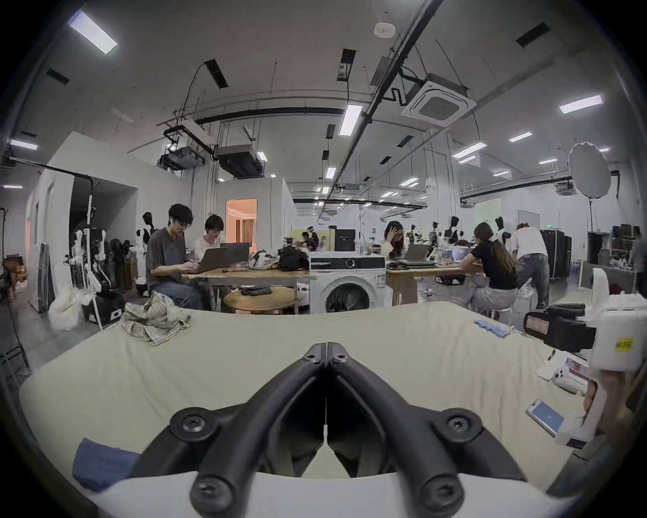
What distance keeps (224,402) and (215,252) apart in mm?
1212

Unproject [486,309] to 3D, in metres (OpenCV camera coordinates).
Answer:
(1.370, 0.420, 1.208)

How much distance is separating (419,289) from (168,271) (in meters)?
3.920

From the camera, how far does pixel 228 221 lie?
593.9cm

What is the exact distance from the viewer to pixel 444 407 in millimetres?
312

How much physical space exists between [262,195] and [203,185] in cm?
198.5

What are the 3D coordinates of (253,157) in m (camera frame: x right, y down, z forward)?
(-1.998, -2.903, 4.745)

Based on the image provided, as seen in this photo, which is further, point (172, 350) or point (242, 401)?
point (172, 350)

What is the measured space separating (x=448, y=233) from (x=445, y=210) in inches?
103.08

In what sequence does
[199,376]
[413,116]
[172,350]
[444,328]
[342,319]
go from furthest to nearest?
[413,116] → [342,319] → [444,328] → [172,350] → [199,376]

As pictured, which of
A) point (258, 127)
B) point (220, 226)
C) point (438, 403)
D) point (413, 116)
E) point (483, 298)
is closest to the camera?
point (438, 403)

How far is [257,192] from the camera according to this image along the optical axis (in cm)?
586.7

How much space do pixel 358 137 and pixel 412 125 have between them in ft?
9.900

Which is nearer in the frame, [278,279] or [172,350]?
[172,350]

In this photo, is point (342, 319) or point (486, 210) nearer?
point (342, 319)

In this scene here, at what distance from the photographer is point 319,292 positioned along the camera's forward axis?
55.07 inches

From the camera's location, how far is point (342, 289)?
4.770 ft

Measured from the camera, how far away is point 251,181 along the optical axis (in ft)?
18.997

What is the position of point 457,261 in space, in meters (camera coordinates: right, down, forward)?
(1.380, 0.016, 1.678)

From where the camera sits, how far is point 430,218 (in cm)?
604.9

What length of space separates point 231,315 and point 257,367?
1.703ft

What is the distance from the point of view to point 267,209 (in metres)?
5.982

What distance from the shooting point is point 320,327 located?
33.48 inches
